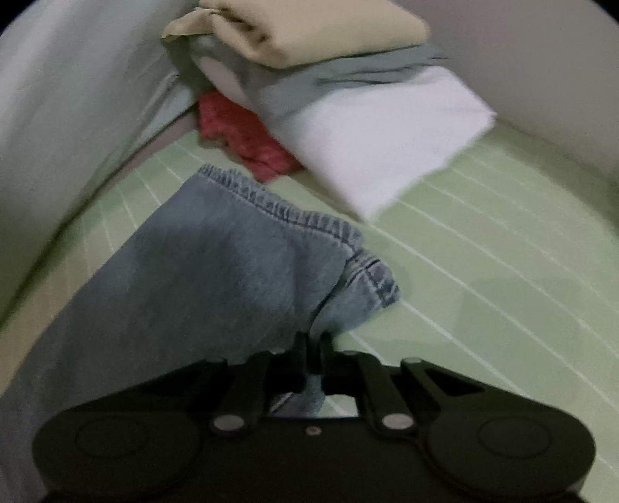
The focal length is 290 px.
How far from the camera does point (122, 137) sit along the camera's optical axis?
31.0cm

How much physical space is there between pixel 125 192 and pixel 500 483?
47.1cm

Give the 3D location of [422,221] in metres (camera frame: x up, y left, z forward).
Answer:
(0.041, -0.088, 0.228)

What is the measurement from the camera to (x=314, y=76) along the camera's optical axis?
0.646 ft

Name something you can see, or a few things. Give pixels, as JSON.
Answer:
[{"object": "plain light wall", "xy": [542, 58]}]

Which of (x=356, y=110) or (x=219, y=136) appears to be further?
(x=219, y=136)

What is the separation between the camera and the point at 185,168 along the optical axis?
34.5 centimetres

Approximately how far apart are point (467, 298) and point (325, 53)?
0.692ft

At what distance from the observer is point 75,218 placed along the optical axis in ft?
1.11

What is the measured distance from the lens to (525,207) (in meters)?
0.22

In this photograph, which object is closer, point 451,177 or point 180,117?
point 451,177

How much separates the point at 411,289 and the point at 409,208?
8.1 cm

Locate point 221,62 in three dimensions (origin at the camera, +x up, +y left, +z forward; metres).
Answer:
(0.222, 0.102, 0.236)

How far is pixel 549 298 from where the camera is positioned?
16.7 cm

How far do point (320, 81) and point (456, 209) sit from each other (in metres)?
0.16

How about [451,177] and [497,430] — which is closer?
[497,430]

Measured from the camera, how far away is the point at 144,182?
351mm

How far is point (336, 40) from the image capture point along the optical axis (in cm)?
16.6
